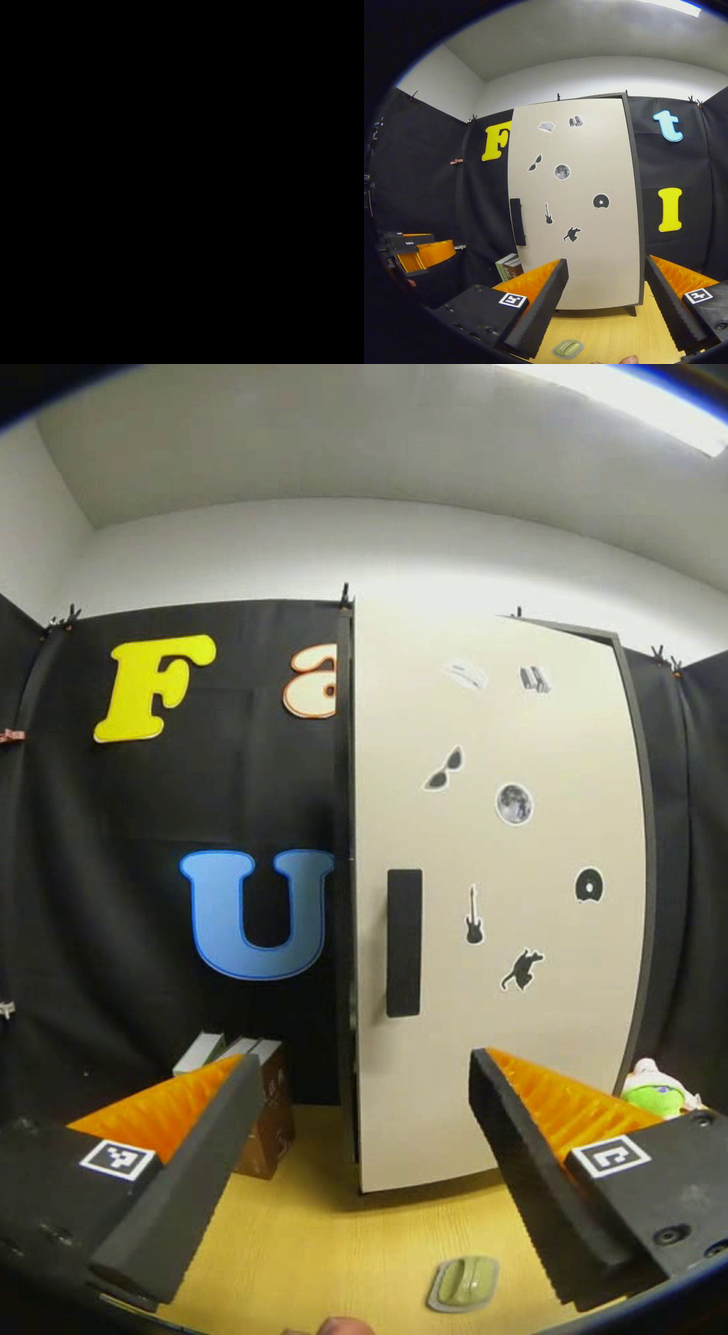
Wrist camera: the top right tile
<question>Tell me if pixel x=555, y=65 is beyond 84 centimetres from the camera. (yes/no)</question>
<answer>yes</answer>
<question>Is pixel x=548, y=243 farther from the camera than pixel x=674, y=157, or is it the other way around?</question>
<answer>pixel x=674, y=157</answer>
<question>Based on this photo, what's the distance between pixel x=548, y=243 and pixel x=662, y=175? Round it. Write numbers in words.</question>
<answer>eighty centimetres</answer>
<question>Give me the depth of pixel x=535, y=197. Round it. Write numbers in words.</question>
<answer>forty-four centimetres</answer>
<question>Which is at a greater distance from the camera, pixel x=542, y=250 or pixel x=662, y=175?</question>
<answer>pixel x=662, y=175</answer>
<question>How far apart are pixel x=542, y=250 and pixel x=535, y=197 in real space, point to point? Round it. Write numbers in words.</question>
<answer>seventeen centimetres</answer>
